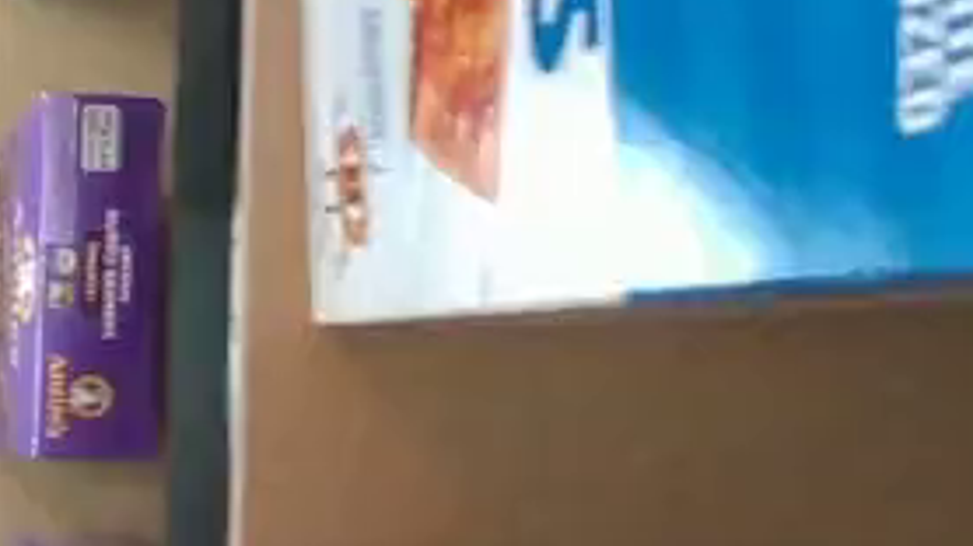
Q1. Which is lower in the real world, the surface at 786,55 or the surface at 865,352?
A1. the surface at 865,352

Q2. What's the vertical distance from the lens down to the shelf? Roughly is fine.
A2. 33 centimeters

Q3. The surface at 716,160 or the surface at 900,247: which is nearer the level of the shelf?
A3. the surface at 716,160

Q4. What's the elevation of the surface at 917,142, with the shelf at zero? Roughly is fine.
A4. 19 centimeters

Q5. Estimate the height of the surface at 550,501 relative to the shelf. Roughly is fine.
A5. 0 centimeters

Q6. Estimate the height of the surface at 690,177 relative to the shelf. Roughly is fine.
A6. 15 centimeters

